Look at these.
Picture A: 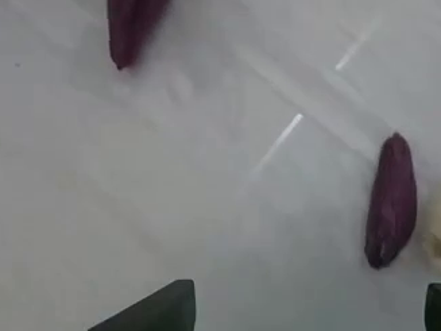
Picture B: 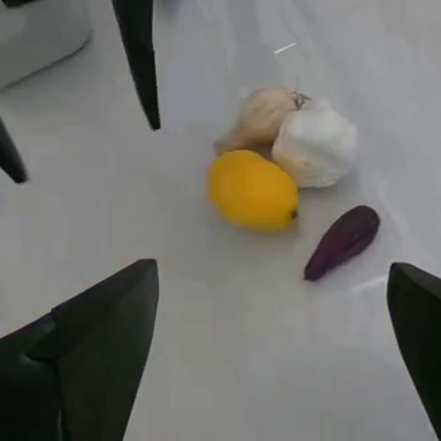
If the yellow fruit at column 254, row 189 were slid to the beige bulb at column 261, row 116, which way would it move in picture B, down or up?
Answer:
up
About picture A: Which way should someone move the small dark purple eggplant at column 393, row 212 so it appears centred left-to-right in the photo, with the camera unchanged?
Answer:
left
